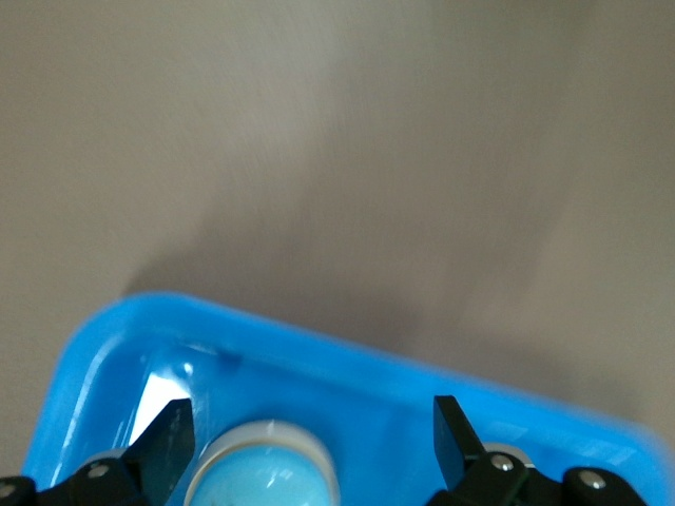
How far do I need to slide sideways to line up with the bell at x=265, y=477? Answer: To line the gripper up with the bell at x=265, y=477, it needs to move 0.7 in left.
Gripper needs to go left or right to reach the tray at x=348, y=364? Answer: For alignment with the tray at x=348, y=364, the direction of travel is right.
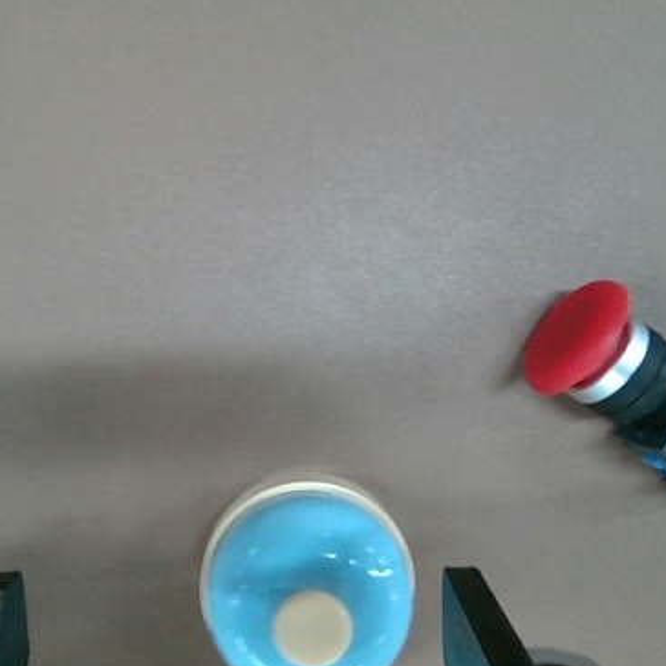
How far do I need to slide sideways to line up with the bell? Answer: To line the gripper up with the bell, it needs to move 0.7 in right.
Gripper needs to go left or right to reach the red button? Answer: For alignment with the red button, the direction of travel is right.
